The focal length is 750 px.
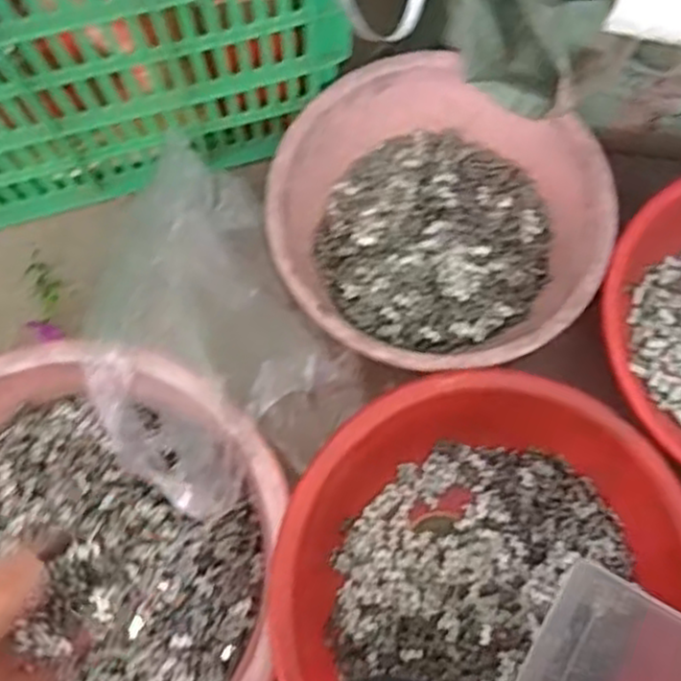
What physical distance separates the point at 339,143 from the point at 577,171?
0.755ft

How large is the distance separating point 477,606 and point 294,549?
7.59 inches

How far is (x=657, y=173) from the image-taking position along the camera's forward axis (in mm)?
792

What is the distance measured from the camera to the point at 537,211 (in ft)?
2.426

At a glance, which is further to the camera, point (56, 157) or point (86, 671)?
point (56, 157)

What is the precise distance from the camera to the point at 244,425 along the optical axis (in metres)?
0.569

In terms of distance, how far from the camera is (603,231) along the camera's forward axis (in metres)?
0.661

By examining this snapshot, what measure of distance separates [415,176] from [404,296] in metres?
0.134

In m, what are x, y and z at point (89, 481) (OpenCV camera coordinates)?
(-0.211, 0.118, 0.640)

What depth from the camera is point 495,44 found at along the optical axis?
54.8 cm

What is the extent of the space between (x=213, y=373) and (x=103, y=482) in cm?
14.8

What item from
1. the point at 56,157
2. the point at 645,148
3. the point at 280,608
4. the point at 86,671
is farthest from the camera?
the point at 645,148

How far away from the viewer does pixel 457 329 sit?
0.705 meters

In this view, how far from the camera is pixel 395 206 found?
0.749 meters

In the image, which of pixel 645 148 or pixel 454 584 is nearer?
pixel 454 584

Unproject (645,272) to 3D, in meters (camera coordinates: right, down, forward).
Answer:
(0.297, -0.066, 0.727)

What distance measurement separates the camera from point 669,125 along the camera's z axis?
71.6 cm

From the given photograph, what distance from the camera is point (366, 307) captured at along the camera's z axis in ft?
2.333

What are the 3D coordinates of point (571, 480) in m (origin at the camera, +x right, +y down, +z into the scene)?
(0.202, 0.122, 0.660)

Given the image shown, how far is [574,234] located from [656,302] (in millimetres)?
106

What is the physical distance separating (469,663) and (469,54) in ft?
1.597

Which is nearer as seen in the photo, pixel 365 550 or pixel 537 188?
pixel 365 550

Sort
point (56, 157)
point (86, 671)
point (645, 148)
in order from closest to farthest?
point (86, 671) < point (56, 157) < point (645, 148)
